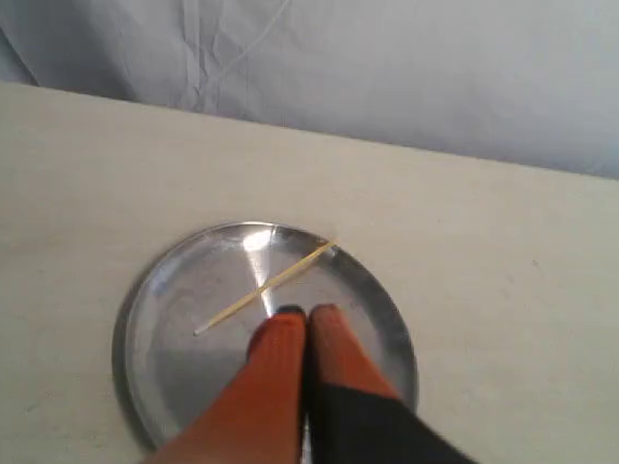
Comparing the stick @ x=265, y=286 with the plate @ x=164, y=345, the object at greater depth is the stick.
